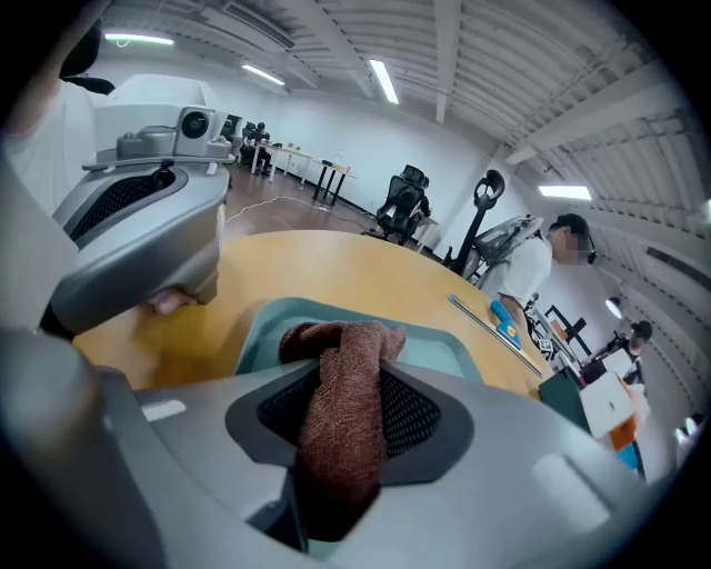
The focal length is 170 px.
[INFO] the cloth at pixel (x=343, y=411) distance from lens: 63 mm.
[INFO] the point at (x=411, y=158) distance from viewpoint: 3020 mm.
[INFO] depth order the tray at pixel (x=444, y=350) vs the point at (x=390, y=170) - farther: The point at (x=390, y=170).
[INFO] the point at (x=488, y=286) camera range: 673 mm.
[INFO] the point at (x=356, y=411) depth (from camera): 63 mm.
